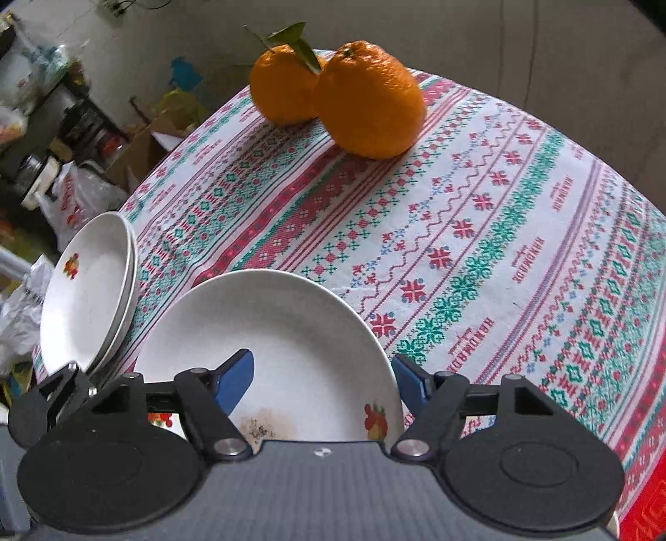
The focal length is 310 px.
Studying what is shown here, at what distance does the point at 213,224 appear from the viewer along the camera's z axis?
256mm

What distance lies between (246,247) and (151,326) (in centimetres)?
11.0

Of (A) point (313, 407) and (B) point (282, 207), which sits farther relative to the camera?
(B) point (282, 207)

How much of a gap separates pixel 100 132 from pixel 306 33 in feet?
3.528

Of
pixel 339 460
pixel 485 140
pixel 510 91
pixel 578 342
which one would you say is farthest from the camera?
pixel 510 91

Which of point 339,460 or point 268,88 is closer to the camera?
point 339,460

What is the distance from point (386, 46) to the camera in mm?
749

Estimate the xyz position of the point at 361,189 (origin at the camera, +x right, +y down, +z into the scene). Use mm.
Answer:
(30, -73, 224)

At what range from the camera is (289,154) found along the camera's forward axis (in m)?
0.262

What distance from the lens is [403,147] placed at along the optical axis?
0.208 metres

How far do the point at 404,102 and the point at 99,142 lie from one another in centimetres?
161.0

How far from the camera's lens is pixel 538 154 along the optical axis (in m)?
0.191

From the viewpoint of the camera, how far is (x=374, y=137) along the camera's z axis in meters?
0.198

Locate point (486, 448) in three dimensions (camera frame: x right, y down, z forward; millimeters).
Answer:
(35, 34, 52)

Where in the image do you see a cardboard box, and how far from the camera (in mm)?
(143, 147), 879 mm

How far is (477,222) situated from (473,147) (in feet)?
0.236

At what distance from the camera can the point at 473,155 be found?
20.7 cm

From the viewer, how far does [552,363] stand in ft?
0.472
